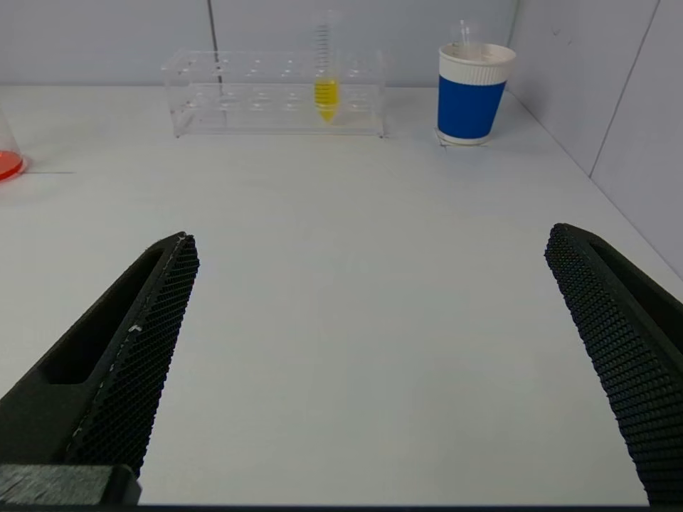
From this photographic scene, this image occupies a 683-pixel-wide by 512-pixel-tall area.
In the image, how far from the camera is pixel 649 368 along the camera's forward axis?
8.3cm

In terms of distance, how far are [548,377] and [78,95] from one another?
0.661 m

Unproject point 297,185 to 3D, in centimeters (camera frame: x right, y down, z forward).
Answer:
(-4.1, -6.6, 43.4)

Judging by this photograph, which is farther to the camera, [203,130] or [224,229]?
[203,130]

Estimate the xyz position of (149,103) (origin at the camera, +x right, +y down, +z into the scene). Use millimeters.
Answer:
(-250, -199, 600)

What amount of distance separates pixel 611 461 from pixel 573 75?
405mm

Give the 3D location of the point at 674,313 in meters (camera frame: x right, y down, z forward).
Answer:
(0.065, 0.011, 0.090)

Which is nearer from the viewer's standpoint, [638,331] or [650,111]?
[638,331]

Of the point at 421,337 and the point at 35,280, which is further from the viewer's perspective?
the point at 35,280

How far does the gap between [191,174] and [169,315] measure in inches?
14.62

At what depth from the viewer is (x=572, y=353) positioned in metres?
0.277

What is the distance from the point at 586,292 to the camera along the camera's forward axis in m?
0.106

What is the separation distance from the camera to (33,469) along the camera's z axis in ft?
0.198

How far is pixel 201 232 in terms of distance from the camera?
0.373 meters

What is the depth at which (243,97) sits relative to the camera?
513 millimetres

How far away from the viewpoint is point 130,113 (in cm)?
57.3

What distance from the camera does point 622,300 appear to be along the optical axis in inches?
3.65

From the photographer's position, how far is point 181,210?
39.7 cm

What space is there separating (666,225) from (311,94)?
1.184 ft

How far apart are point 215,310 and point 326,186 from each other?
7.02 inches

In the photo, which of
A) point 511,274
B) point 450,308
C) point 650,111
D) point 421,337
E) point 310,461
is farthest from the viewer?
point 650,111

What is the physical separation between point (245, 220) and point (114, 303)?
29.6 centimetres

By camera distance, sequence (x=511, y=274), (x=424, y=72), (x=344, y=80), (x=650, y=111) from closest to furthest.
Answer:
(x=511, y=274) < (x=650, y=111) < (x=344, y=80) < (x=424, y=72)
